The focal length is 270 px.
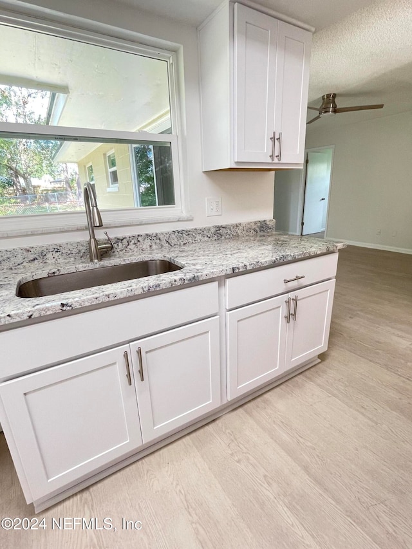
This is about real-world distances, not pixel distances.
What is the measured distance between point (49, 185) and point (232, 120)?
1041mm

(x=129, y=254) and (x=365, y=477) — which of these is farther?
(x=129, y=254)

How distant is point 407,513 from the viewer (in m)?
1.03

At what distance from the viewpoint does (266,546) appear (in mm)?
948

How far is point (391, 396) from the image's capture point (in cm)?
161

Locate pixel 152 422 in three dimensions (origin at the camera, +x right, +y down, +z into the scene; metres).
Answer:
(-0.24, 0.68, 1.22)

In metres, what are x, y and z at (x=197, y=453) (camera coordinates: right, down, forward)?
(-0.04, 0.87, 1.30)

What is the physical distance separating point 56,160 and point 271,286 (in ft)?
4.34

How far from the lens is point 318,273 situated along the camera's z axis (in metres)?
1.59

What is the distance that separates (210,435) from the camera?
1.39 m

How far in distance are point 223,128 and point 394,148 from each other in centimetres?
469

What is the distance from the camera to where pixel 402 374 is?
5.91ft

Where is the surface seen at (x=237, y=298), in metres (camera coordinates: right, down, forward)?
(0.15, 0.12, 1.30)

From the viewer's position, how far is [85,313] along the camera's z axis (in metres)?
0.95

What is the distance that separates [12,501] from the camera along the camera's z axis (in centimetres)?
111

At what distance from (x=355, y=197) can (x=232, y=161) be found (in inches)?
193

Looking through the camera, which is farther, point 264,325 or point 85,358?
point 264,325

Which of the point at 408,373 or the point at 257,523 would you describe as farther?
the point at 408,373

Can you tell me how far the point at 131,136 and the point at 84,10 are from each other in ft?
1.84

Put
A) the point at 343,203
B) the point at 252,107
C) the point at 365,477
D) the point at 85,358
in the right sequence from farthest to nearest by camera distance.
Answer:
the point at 343,203 > the point at 252,107 > the point at 365,477 > the point at 85,358

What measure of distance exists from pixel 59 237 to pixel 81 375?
0.79 metres

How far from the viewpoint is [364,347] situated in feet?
6.89

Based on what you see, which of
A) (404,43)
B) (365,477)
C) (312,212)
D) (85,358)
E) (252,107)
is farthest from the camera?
(312,212)
